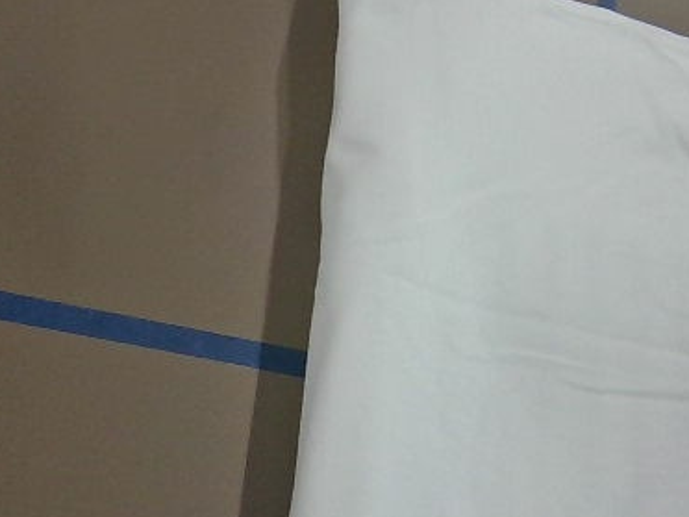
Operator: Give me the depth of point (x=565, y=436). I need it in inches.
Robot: The camera is 14.3 in from point (x=565, y=436).
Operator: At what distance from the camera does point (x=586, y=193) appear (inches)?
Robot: Its depth is about 15.2 in.
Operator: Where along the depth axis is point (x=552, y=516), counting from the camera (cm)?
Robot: Its depth is about 35.5 cm.
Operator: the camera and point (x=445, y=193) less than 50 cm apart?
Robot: yes
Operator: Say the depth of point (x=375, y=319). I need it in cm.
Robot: Looks like 33.8 cm.
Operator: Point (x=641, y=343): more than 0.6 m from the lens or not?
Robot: no
